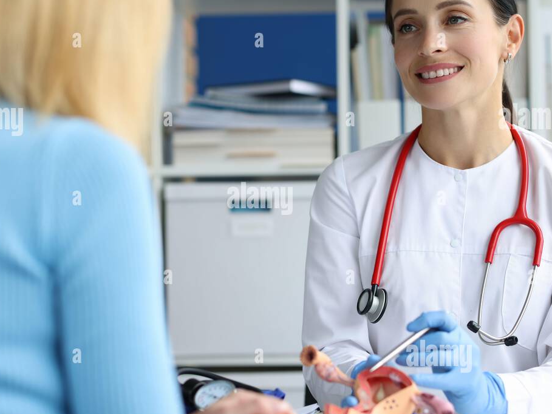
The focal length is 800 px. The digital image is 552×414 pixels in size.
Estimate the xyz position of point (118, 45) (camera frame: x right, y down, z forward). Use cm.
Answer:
(-13, -13, 65)

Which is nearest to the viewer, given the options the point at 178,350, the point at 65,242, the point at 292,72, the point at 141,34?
the point at 65,242

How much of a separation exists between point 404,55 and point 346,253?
389 mm

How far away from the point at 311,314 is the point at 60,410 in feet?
2.89

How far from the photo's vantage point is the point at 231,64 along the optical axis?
2698 mm

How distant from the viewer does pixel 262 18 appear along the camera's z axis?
2724 mm

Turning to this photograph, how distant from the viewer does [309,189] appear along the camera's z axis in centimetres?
210

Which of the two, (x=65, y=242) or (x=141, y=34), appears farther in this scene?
(x=141, y=34)

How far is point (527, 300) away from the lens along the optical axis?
132 cm

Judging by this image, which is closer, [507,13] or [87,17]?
[87,17]

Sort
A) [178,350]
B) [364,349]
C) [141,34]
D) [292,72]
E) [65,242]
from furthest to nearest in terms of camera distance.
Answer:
[292,72]
[178,350]
[364,349]
[141,34]
[65,242]

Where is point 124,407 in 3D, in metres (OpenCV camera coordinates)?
(-0.11, 0.14, 0.56)

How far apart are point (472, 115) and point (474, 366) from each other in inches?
24.8

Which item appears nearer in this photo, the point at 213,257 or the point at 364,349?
the point at 364,349

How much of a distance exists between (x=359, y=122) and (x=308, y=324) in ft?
2.72

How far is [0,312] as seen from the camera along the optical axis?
562 mm

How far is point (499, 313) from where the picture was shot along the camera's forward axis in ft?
4.59

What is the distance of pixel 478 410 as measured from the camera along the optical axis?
1.09 m

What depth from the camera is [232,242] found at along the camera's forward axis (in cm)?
211

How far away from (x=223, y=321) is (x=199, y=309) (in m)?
0.07

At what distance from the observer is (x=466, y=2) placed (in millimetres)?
1484

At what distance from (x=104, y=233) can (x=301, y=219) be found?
1549mm

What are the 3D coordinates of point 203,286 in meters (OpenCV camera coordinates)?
(-0.19, 0.21, 2.10)
